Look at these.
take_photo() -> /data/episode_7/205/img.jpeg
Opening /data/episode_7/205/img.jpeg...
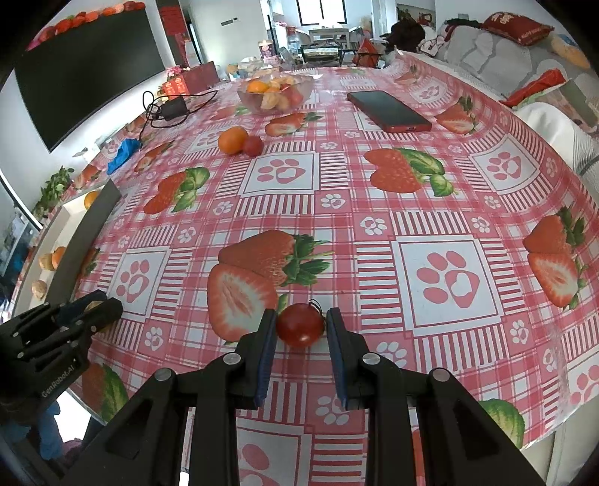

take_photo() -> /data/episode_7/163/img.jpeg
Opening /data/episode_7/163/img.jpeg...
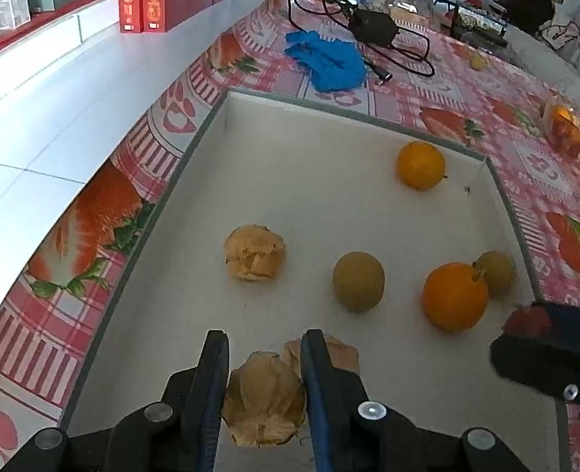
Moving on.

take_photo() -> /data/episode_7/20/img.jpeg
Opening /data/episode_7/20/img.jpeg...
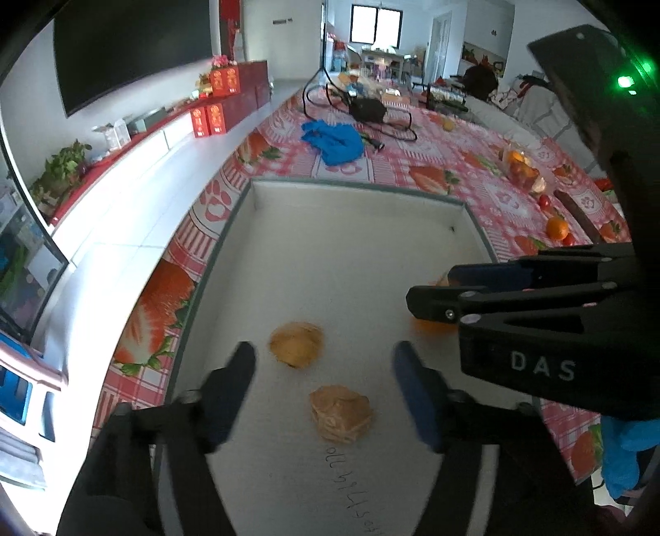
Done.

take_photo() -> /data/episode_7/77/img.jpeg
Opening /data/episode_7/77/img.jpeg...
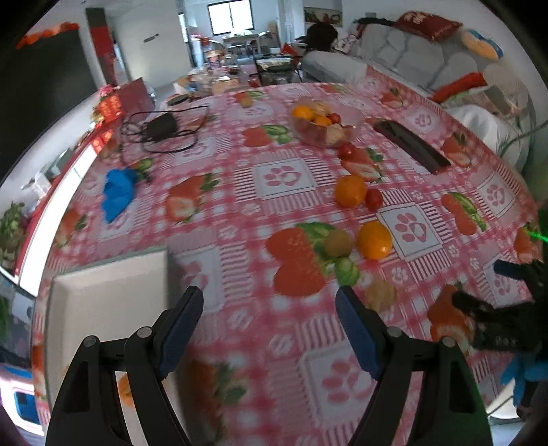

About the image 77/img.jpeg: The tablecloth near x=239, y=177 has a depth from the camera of 27.5cm.
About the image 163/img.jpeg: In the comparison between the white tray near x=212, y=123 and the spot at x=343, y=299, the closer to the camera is the spot at x=343, y=299.
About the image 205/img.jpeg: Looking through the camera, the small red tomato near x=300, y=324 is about 10.9cm away.
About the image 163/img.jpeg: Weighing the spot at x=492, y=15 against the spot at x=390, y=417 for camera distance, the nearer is the spot at x=390, y=417.
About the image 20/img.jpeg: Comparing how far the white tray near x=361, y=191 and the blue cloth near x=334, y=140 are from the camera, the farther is the blue cloth.
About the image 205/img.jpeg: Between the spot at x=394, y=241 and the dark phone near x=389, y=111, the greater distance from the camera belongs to the dark phone near x=389, y=111.
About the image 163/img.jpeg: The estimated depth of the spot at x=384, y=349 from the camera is 16.8cm.
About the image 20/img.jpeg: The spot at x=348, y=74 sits 84.0cm from the camera.
